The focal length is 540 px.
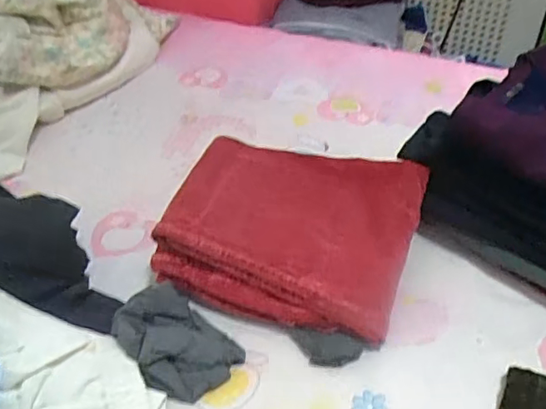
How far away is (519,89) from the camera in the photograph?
0.731 meters

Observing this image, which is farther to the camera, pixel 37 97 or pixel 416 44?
pixel 416 44

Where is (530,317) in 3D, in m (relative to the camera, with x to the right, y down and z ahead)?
(0.313, 0.138, 0.656)

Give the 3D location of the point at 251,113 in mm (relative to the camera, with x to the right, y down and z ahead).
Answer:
(-42, -182, 1080)

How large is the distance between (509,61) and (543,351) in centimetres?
110.2

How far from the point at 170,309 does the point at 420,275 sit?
32.0 centimetres

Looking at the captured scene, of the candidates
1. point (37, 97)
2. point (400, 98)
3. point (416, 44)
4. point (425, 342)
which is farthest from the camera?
point (416, 44)

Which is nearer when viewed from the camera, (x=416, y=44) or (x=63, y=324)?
(x=63, y=324)

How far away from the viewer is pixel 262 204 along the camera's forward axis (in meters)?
0.705

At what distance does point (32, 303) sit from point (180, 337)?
0.661 ft

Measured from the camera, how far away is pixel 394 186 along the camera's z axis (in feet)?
2.352

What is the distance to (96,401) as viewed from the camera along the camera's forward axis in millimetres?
557

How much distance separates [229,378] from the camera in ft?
1.994

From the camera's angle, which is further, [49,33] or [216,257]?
[49,33]

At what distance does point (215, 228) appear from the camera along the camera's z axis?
67.0 cm

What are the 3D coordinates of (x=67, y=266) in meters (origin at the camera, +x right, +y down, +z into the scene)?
(-0.260, 0.079, 0.685)

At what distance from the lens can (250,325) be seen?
65.8cm

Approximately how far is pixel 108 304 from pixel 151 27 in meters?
0.753

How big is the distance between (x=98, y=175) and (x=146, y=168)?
0.085m

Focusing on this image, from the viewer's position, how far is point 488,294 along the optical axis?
68.3 cm

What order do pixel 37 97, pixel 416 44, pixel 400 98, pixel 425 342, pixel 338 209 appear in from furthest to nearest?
pixel 416 44 → pixel 400 98 → pixel 37 97 → pixel 338 209 → pixel 425 342

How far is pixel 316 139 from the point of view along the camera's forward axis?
980 millimetres

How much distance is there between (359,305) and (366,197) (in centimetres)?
15.9
